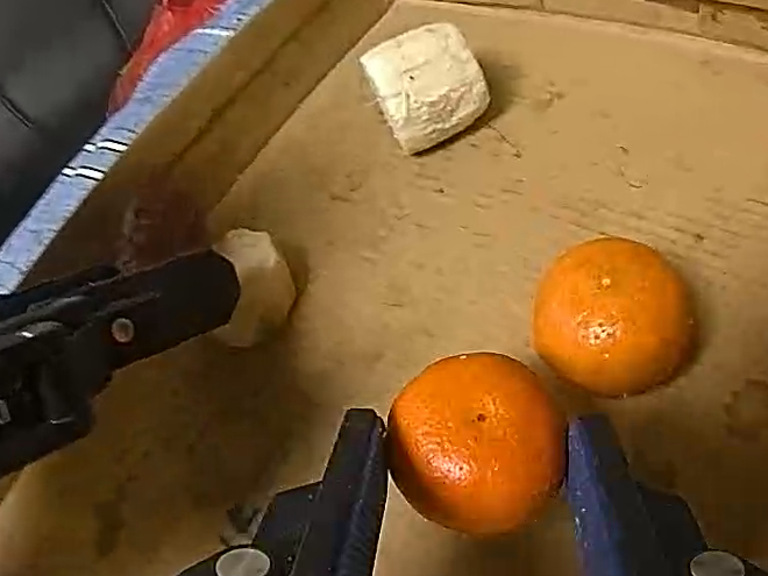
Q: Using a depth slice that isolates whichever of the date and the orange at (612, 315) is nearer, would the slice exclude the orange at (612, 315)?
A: no
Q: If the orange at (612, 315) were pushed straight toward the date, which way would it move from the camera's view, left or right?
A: left
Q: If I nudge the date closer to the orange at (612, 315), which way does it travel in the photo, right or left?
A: right
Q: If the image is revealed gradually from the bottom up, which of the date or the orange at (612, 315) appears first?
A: the orange
